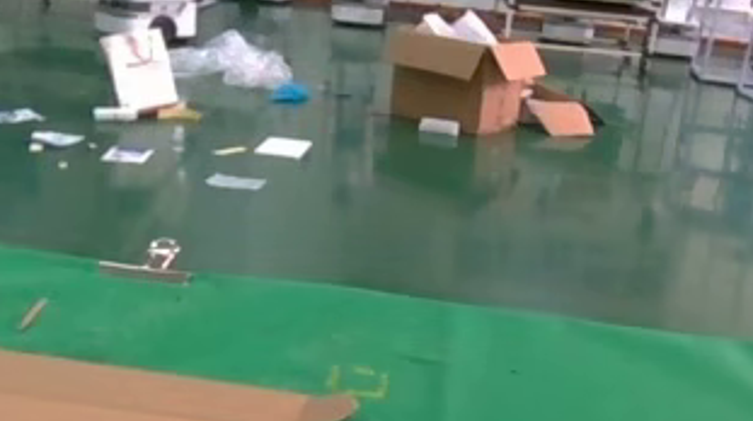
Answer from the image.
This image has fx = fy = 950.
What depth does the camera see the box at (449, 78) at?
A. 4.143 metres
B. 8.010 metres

A

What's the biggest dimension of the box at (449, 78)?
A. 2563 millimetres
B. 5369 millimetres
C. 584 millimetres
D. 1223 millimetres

C

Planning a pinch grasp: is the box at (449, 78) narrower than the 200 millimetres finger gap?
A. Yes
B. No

B

